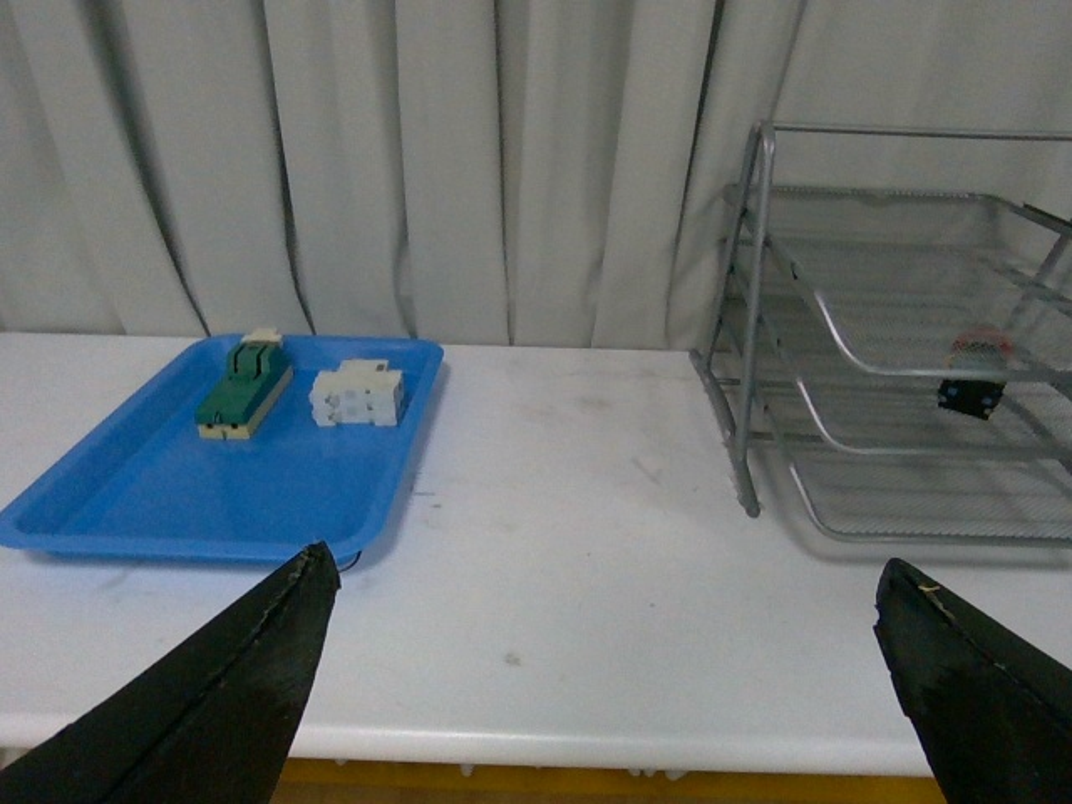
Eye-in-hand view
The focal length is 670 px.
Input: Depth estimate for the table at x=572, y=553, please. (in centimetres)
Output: 48.0 centimetres
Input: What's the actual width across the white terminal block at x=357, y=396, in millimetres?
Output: 82 millimetres
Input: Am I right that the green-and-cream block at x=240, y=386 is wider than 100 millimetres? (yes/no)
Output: no
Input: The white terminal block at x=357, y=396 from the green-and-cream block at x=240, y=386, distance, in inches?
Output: 4.5 inches
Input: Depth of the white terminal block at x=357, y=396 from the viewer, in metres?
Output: 0.604 metres
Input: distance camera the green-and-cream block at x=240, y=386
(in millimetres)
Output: 620 millimetres
